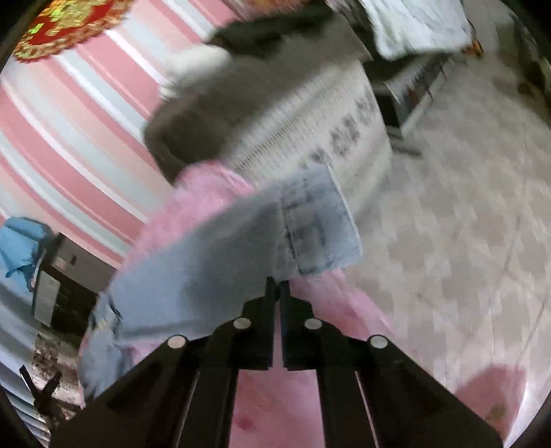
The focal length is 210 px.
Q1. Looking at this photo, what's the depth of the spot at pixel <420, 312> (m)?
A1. Approx. 0.626 m.

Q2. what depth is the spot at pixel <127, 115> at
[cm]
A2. Approx. 65.1 cm.

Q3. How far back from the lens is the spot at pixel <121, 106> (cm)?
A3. Approx. 61.5 cm.

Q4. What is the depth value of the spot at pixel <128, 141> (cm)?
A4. Approx. 70.5 cm.

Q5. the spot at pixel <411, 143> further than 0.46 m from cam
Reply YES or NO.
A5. YES.

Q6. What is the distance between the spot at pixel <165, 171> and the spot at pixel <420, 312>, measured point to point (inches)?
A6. Approx. 39.2 in.

